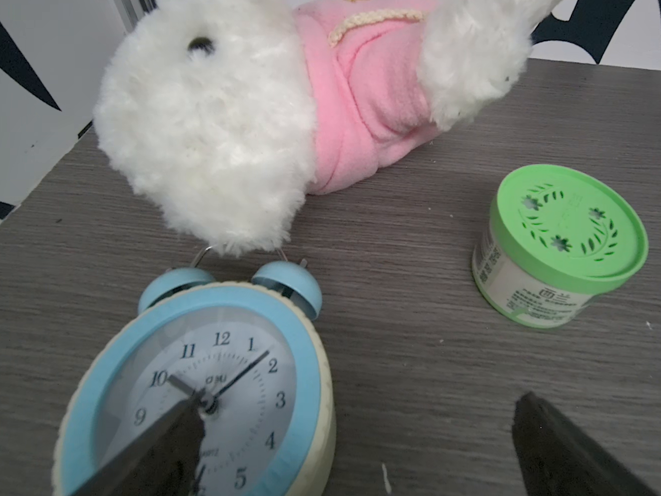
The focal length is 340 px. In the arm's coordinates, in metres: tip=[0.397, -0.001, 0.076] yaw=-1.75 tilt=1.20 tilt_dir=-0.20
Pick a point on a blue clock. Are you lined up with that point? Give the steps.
Blue clock: pixel (231, 337)
Spot straight below the gripper: (347, 463)
Error right in the picture ≈ -0.044 m
Error up in the picture ≈ 0.029 m
Picture right, in the arm's axes = (cos(yaw), sin(yaw)) = (cos(-1.75), sin(-1.75)) = (-0.178, -0.984)
Picture up, in the arm's axes = (-sin(yaw), cos(yaw)) = (0.984, -0.178)
Move = error right · picture right + error up · picture up = -0.044 · (-0.178, -0.984) + 0.029 · (0.984, -0.178) = (0.036, 0.038) m
Goal = tip + move = (0.397, -0.001) + (0.036, 0.038) = (0.433, 0.037) m
Length of the move = √(0.036² + 0.038²) = 0.052 m
Lined up (within 0.02 m)? 0.052 ≥ 0.02, so no
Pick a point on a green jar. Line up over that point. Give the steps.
Green jar: pixel (564, 243)
Spot straight below the gripper: (347, 463)
Error right in the picture ≈ 0.097 m
Error up in the picture ≈ 0.071 m
Picture right, in the arm's axes = (cos(yaw), sin(yaw)) = (cos(-1.75), sin(-1.75)) = (-0.178, -0.984)
Picture up, in the arm's axes = (-sin(yaw), cos(yaw)) = (0.984, -0.178)
Move = error right · picture right + error up · picture up = 0.097 · (-0.178, -0.984) + 0.071 · (0.984, -0.178) = (0.053, -0.108) m
Goal = tip + move = (0.397, -0.001) + (0.053, -0.108) = (0.450, -0.109) m
Length of the move = √(0.053² + (-0.108)²) = 0.120 m
Lined up before moving (within 0.02 m)? 0.120 ≥ 0.02, so no
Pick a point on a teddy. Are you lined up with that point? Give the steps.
Teddy: pixel (257, 105)
Spot straight below the gripper: (347, 463)
Error right in the picture ≈ -0.041 m
Error up in the picture ≈ 0.105 m
Picture right, in the arm's axes = (cos(yaw), sin(yaw)) = (cos(-1.75), sin(-1.75)) = (-0.178, -0.984)
Picture up, in the arm's axes = (-sin(yaw), cos(yaw)) = (0.984, -0.178)
Move = error right · picture right + error up · picture up = -0.041 · (-0.178, -0.984) + 0.105 · (0.984, -0.178) = (0.111, 0.022) m
Goal = tip + move = (0.397, -0.001) + (0.111, 0.022) = (0.508, 0.021) m
Length of the move = √(0.111² + 0.022²) = 0.113 m
Lined up (within 0.02 m)? 0.113 ≥ 0.02, so no
